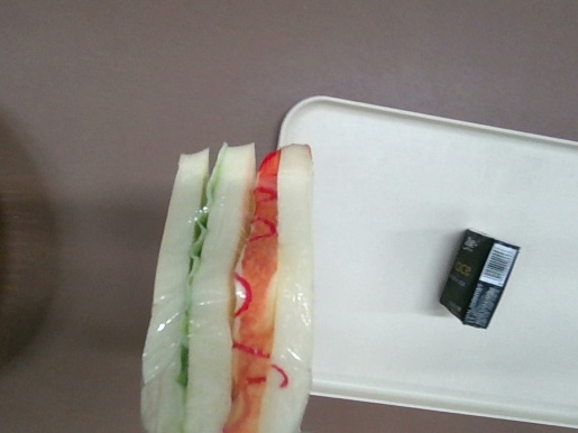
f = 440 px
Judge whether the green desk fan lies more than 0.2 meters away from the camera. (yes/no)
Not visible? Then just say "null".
null
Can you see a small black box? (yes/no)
Yes
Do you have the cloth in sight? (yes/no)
No
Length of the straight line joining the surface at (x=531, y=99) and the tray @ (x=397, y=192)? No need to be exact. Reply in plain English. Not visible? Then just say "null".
distance from the surface at (x=531, y=99) to the tray @ (x=397, y=192) is roughly 0.14 meters
